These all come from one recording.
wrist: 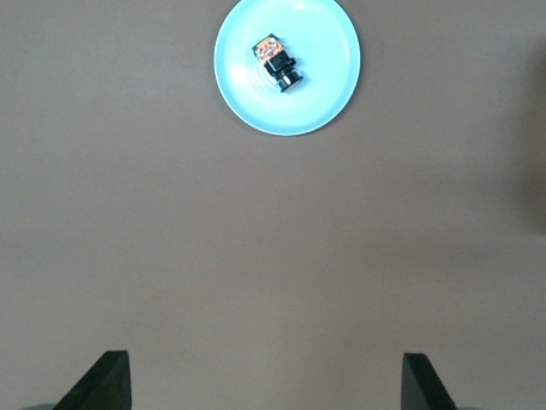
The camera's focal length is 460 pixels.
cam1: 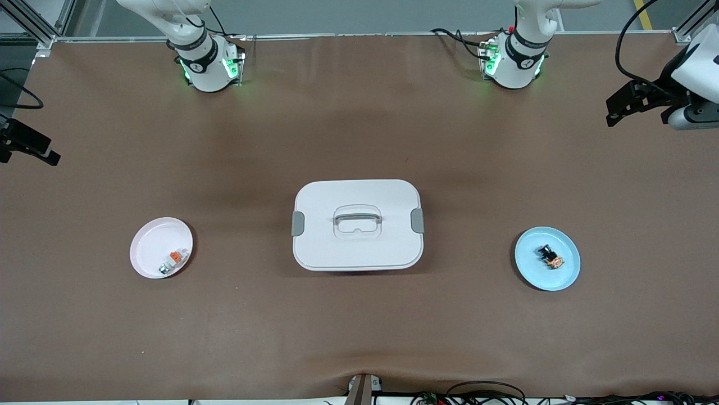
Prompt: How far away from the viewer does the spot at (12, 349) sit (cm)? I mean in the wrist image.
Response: ~73.0 centimetres

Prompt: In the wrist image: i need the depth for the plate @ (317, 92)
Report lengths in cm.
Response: ~59.6 centimetres

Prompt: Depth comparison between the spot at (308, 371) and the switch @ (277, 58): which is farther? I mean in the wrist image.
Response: The spot at (308, 371)

